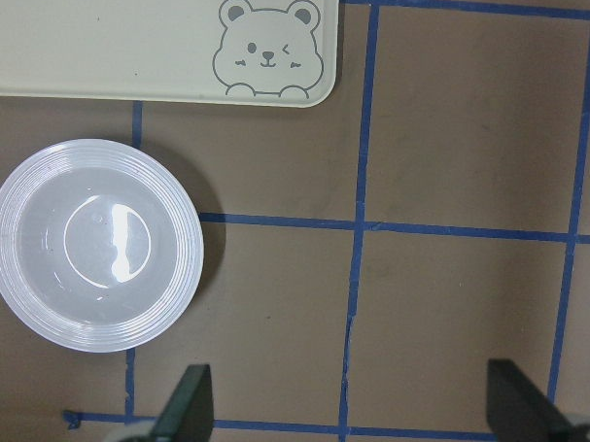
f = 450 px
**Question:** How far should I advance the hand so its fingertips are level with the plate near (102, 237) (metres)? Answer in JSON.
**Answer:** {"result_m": 0.328}

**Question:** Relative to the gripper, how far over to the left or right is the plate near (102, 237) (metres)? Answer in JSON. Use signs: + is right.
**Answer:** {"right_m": -0.240}

